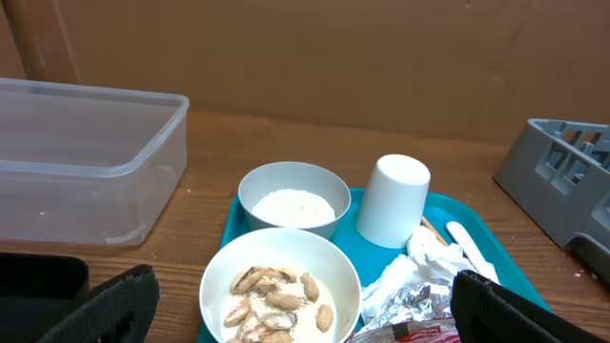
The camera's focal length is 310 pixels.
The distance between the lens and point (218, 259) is 244 millimetres.
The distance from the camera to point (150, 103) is 383 millimetres.
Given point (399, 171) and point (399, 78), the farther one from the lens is point (399, 78).
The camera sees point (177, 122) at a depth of 332 millimetres.
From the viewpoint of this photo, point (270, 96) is 591 millimetres away.
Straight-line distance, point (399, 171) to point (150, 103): 309 millimetres.
